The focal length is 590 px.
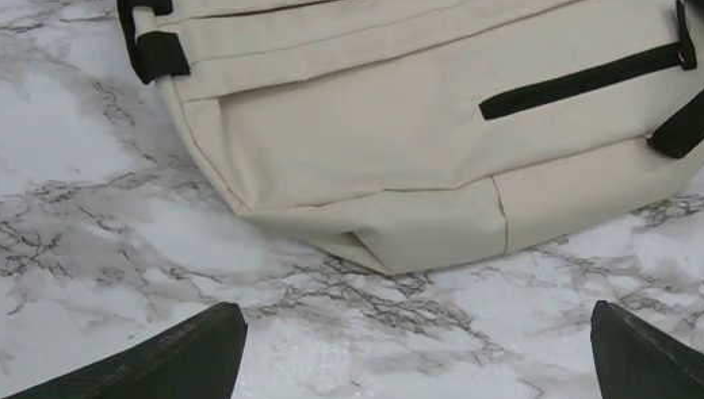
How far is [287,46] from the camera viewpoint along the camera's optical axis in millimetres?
376

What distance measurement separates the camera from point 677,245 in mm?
381

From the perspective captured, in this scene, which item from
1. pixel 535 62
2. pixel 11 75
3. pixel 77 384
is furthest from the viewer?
pixel 11 75

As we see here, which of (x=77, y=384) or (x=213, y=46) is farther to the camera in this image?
(x=213, y=46)

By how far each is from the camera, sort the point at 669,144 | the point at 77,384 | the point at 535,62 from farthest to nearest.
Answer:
the point at 535,62 → the point at 669,144 → the point at 77,384

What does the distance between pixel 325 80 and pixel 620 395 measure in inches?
11.75

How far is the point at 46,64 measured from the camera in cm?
42.4

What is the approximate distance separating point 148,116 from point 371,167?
6.17 inches

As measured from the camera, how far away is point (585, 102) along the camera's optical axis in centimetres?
36.5

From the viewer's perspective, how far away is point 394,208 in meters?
0.338

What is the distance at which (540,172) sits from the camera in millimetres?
357

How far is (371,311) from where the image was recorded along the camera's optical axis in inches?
14.44

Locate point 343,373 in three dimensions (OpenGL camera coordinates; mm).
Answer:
(-5, -106, -354)

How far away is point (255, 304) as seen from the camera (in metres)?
0.368

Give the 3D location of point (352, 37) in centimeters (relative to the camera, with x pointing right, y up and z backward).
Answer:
(0.2, 10.2, -38.3)

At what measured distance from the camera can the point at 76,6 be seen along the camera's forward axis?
439mm

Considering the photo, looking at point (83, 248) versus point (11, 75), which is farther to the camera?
point (11, 75)

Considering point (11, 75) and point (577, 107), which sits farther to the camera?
point (11, 75)

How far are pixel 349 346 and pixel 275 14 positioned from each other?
210 mm

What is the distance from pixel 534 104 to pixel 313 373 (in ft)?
0.710

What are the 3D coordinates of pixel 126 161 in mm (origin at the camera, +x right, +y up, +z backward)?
(-141, 23, -400)

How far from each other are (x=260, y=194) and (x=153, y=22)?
116 millimetres

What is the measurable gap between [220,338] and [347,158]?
9.08 inches
